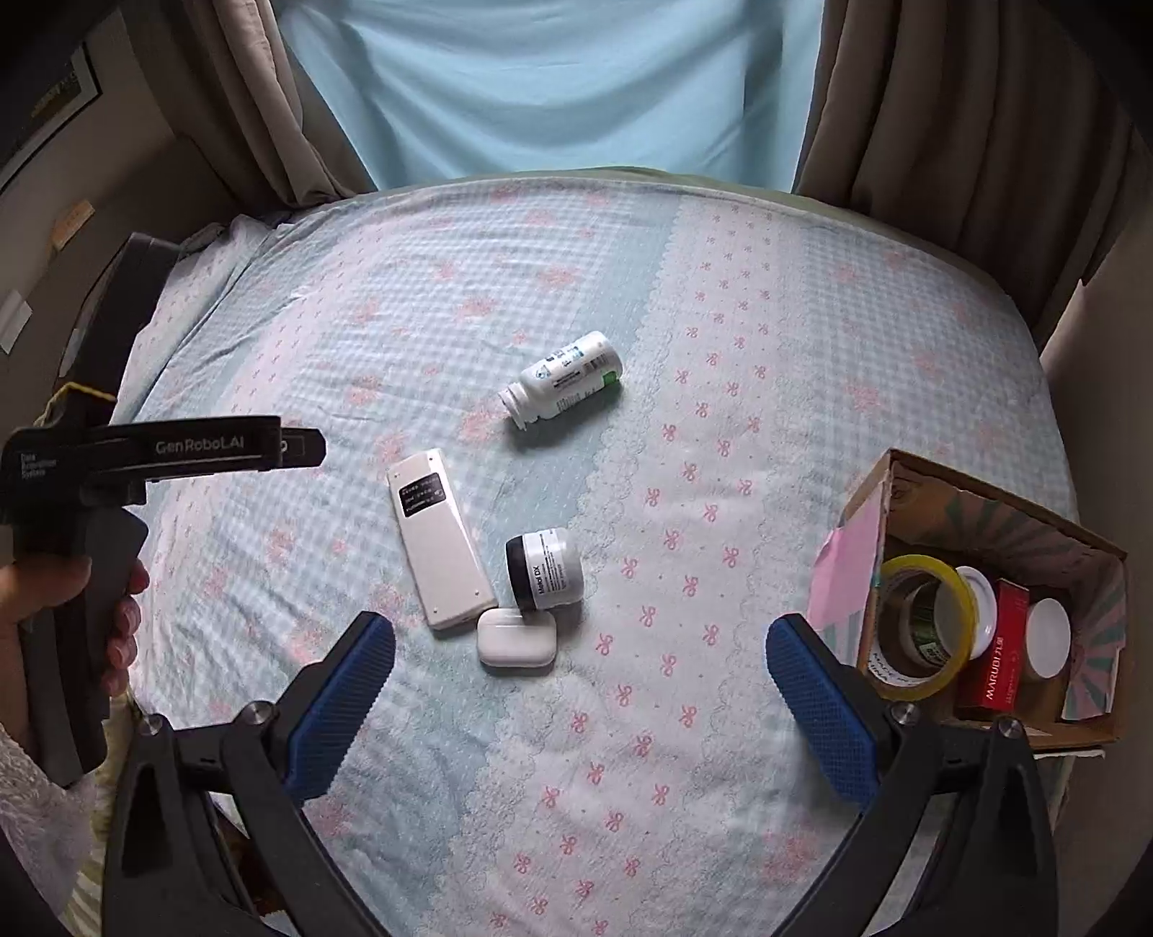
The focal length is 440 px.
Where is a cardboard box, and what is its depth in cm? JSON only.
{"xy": [914, 505], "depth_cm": 25.1}
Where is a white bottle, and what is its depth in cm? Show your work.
Pixel: (586, 365)
Edges: (508, 410), (614, 350)
Size in the image = sqrt((614 - 508)^2 + (410 - 350)^2) = 122 px
Actual size: about 10.6 cm
Depth = focal length * actual size / size in the image = 440 * 10.6 / 122 = 38.2 cm
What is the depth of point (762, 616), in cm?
29.7
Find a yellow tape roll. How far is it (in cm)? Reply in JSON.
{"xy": [902, 571], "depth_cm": 22.8}
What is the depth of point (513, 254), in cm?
52.1
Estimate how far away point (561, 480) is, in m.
0.371
